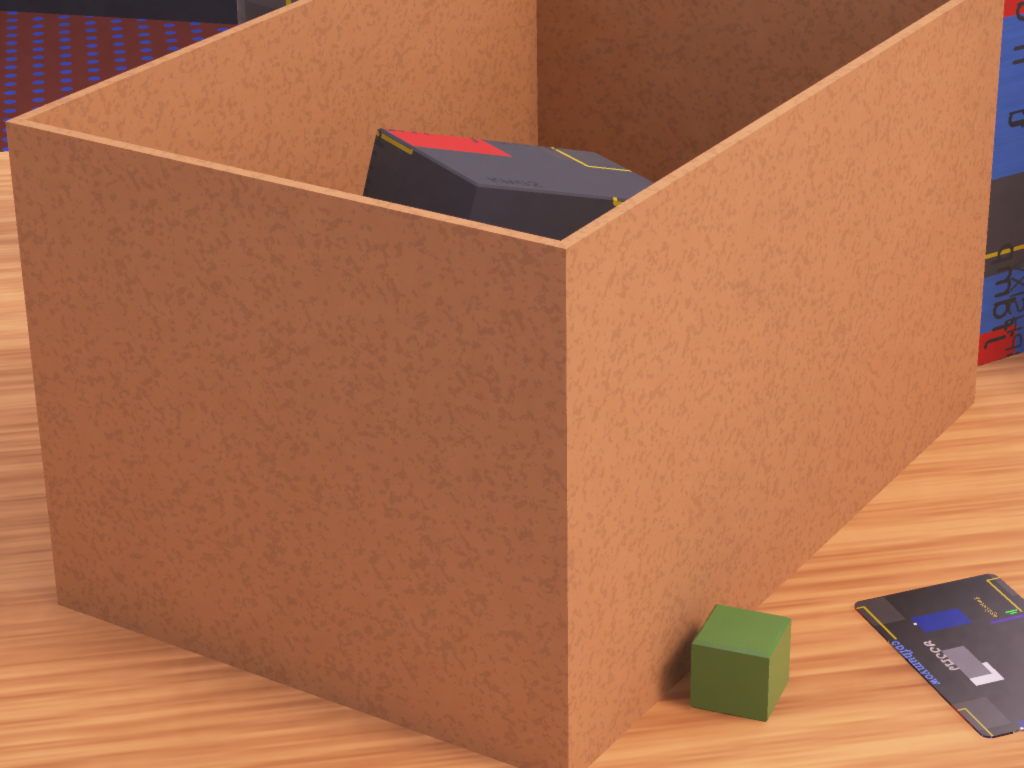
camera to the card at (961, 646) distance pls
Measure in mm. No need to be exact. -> 782 millimeters
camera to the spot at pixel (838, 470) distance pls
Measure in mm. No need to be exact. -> 841 millimeters
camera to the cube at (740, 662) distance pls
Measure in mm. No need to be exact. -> 739 millimeters
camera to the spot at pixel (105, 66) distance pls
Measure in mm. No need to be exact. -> 4002 millimeters
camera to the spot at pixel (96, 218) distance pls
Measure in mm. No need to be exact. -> 737 millimeters
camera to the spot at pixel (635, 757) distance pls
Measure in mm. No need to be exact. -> 730 millimeters
